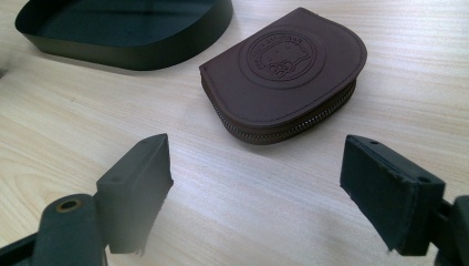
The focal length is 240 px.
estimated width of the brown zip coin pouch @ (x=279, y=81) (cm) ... 10.8
